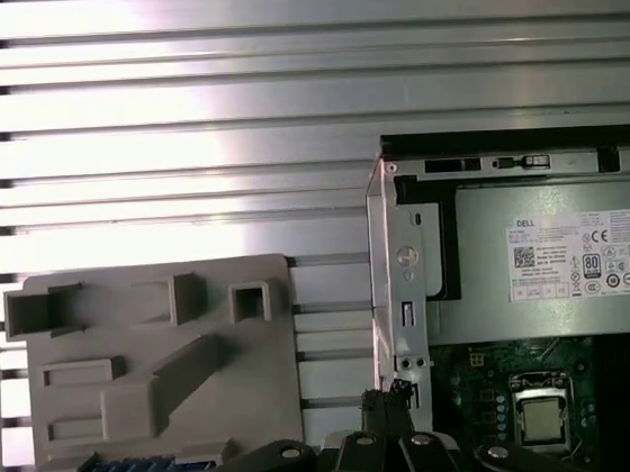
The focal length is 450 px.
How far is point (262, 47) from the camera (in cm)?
37.9
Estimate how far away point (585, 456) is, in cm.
35.7
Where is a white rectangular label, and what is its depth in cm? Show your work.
Location: (572, 254)
Edges: (582, 212), (586, 296)
Span in the image = √((586 − 582)² + (296 − 212)²) = 84 px
Real span ≈ 4.2 cm
Distance = focal length × real span ÷ span in the image = 450 × 4.2 ÷ 84 = 22.5 cm
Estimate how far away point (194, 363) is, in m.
0.31
